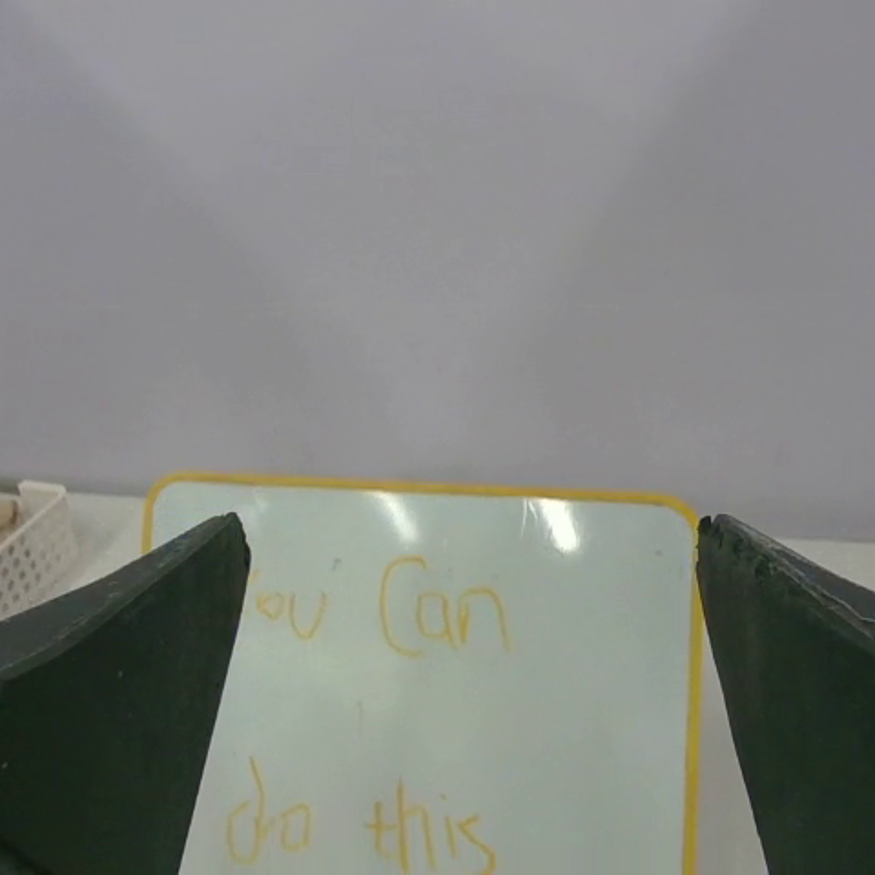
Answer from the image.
Distance from the claw tips to the board seen at [462, 702] is estimated at 0.33 m.
